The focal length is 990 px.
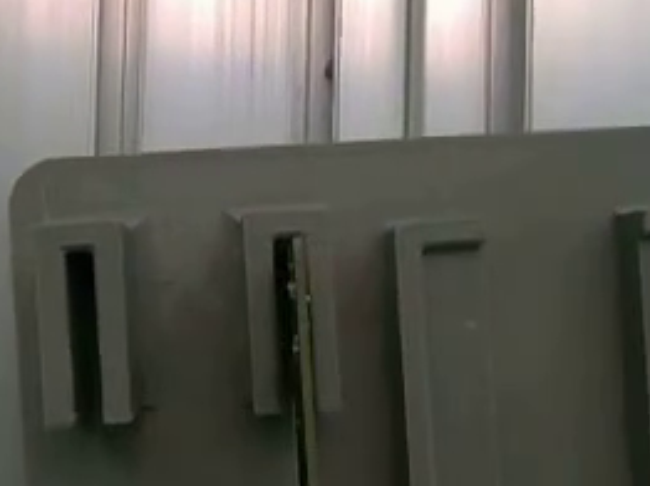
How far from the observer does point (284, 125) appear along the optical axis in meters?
0.202

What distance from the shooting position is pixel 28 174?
191 millimetres

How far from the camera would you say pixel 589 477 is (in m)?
0.197

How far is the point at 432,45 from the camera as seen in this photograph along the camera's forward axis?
0.678 ft

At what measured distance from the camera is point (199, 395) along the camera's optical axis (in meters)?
0.189

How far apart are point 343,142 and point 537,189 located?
0.039 meters

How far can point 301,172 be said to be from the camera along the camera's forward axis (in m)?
0.194

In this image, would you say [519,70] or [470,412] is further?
[519,70]

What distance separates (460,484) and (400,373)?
0.024 metres

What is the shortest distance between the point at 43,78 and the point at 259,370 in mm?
74

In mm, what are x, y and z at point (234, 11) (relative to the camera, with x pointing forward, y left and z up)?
(202, 19, 48)

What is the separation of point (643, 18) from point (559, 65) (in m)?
0.021

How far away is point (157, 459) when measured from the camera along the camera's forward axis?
0.188m

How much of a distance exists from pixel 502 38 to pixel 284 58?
0.046 meters

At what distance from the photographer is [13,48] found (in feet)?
0.646

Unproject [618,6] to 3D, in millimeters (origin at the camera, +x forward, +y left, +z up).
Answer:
(211, -61, 49)

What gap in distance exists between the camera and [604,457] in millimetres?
197

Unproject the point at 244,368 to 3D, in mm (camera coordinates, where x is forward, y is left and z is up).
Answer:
(190, 16, -24)

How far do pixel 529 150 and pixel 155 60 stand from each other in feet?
0.254
